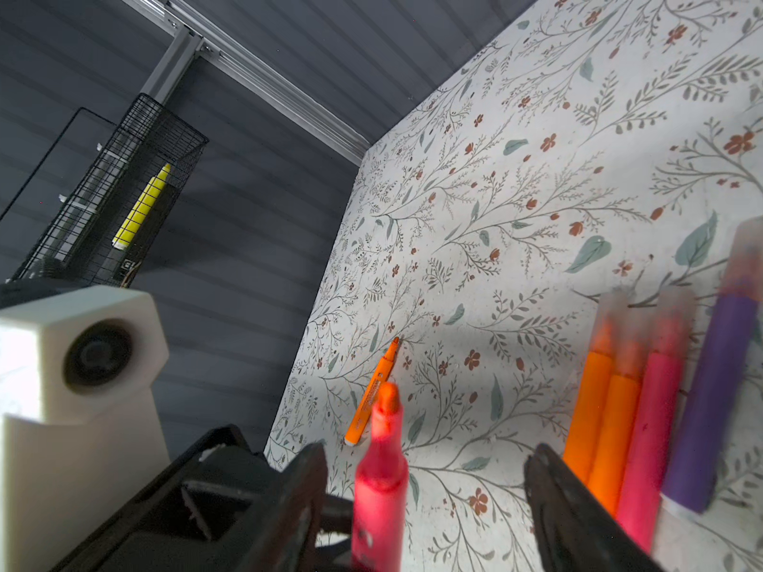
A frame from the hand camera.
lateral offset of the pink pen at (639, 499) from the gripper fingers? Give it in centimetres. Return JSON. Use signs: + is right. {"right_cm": 10.0}
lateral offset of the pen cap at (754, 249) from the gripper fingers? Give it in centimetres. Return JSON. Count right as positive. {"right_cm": 15.7}
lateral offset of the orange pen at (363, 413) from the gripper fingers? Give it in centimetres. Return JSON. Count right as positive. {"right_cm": -6.8}
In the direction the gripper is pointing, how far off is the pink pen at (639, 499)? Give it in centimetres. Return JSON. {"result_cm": 2.7}
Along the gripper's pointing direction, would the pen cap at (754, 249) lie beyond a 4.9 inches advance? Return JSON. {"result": false}
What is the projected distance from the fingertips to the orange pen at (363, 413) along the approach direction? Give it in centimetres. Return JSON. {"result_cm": 19.3}
